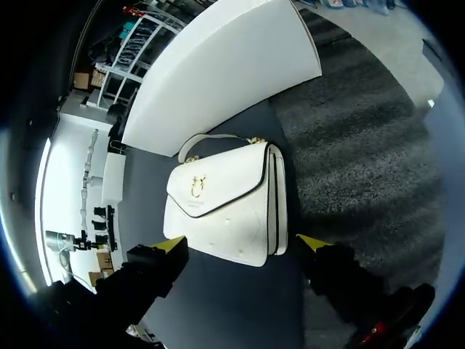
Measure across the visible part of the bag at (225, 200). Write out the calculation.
Actual span: about 12.2 cm
Edges: (225, 151), (225, 259)
Apparent span = 259 - 151 = 108 px
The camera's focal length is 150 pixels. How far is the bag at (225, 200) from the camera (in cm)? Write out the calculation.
Distance = focal length * actual span / apparent span = 150 * 12.2 / 108 = 16.9 cm
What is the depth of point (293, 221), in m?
0.178
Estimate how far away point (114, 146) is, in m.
1.500
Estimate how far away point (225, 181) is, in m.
0.166
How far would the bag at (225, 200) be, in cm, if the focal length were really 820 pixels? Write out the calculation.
Distance = focal length * actual span / apparent span = 820 * 12.2 / 108 = 92.6 cm
